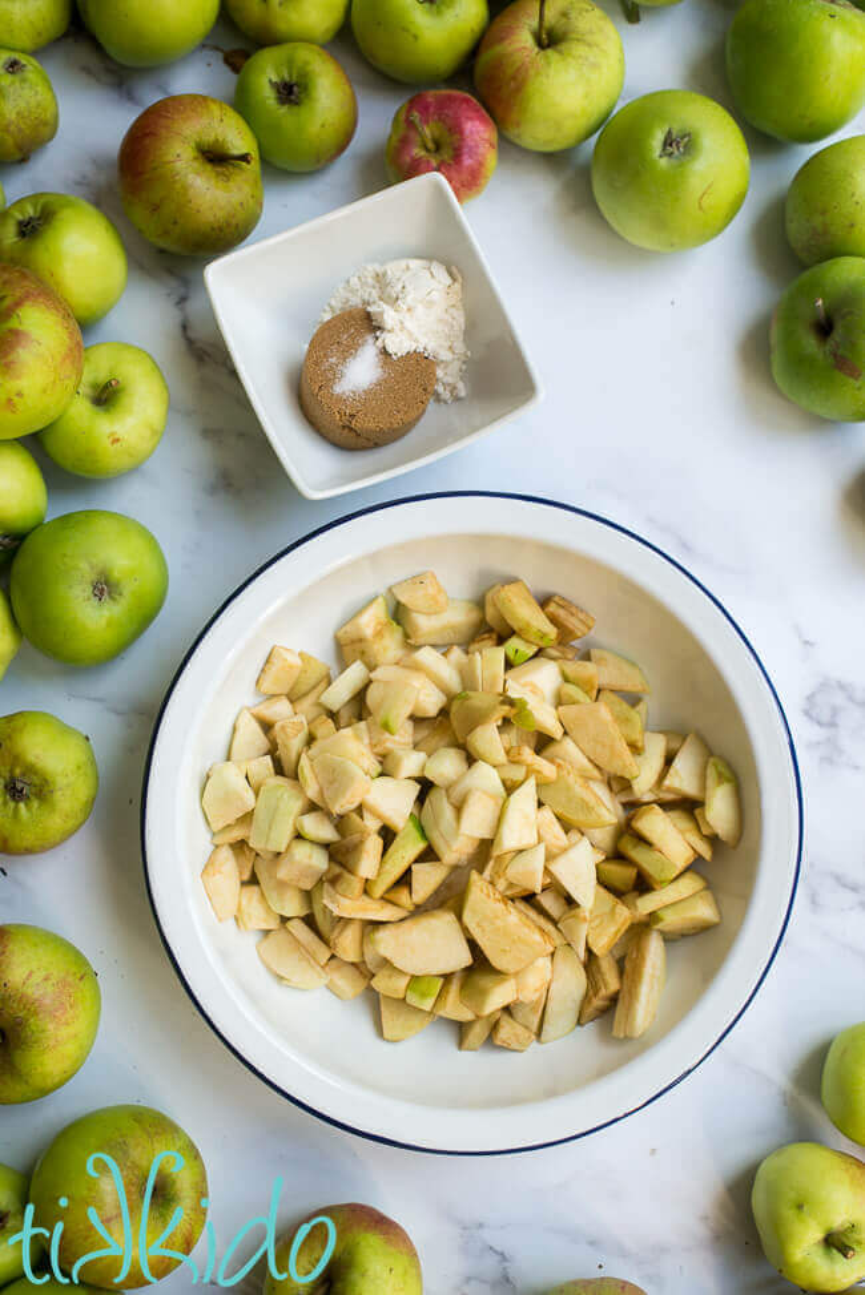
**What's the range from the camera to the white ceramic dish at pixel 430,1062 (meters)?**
0.656

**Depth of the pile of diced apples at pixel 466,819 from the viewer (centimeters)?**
62.7

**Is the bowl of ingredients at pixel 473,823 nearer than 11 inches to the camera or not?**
No.

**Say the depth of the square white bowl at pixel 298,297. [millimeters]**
671

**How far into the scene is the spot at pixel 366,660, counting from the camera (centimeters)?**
66.6

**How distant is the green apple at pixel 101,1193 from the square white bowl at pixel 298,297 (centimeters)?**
35.3

